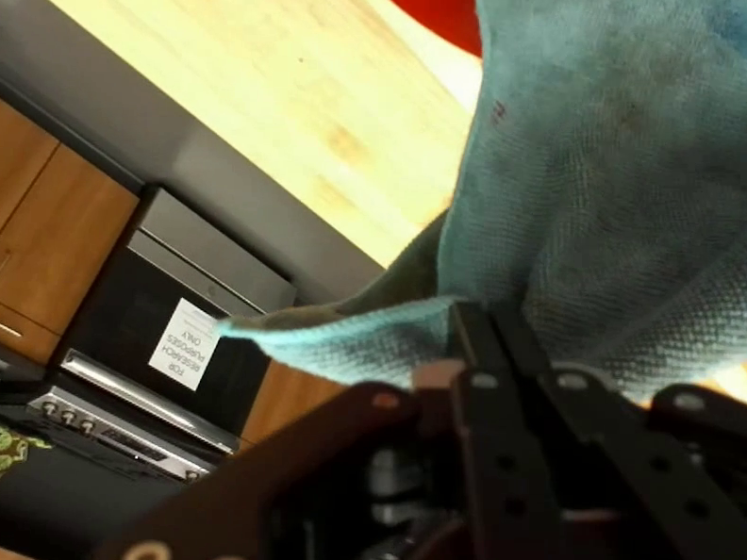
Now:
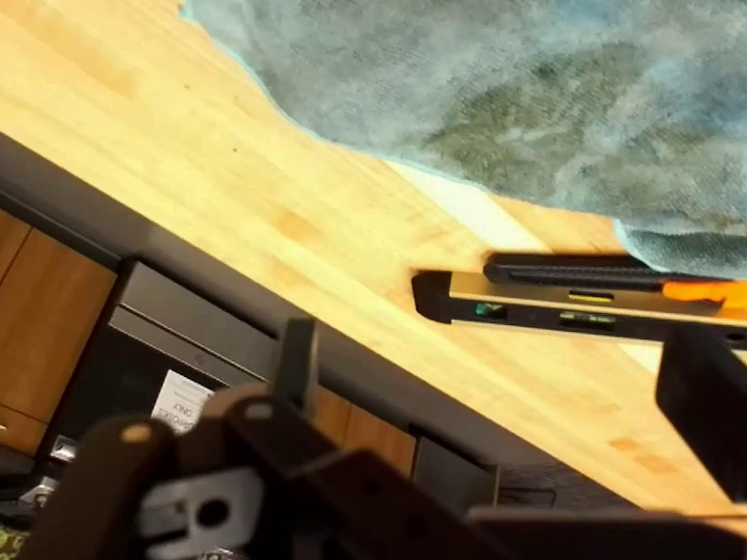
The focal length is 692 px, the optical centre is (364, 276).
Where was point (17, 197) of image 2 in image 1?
[48, 110]
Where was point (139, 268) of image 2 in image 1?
[161, 194]
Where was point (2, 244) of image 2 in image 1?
[30, 155]
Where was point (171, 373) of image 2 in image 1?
[183, 302]
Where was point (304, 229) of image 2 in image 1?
[354, 149]
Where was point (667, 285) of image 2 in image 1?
hidden
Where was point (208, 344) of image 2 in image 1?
[222, 278]
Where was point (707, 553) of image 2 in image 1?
on the gripper
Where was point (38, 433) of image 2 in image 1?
[50, 343]
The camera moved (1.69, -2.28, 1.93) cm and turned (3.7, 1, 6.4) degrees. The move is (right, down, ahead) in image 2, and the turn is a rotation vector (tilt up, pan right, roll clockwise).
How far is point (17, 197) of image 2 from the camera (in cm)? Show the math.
Same point in image 1: (48, 110)
Lens distortion: small
Without the rotation = (48, 110) rotated by (-3.7, -1, -6.4) degrees = (23, 192)
Shift in x = 23 − 17 = 6 px, too small to triangulate
Depth by eye ≈ 271.0 cm
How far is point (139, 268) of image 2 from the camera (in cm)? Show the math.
Same point in image 1: (161, 194)
Lens distortion: small
Without the rotation = (161, 194) rotated by (-3.7, -1, -6.4) degrees = (143, 262)
Shift in y = 262 − 268 = -6 px, too small to triangulate
Depth by eye ≈ 299.8 cm
